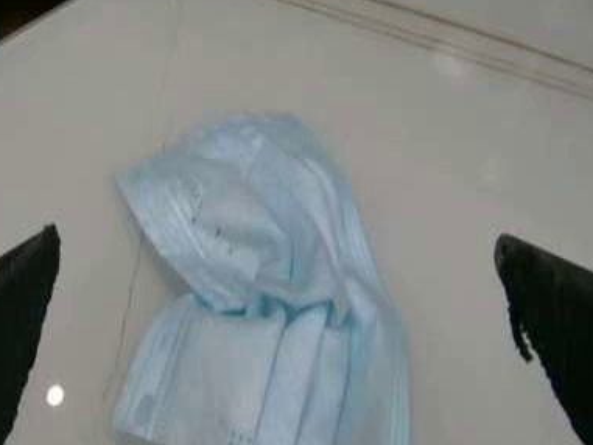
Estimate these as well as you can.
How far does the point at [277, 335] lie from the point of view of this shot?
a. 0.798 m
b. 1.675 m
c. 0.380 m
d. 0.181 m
d
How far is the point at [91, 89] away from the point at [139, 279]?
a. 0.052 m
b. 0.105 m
b
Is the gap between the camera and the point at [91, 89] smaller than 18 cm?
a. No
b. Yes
a
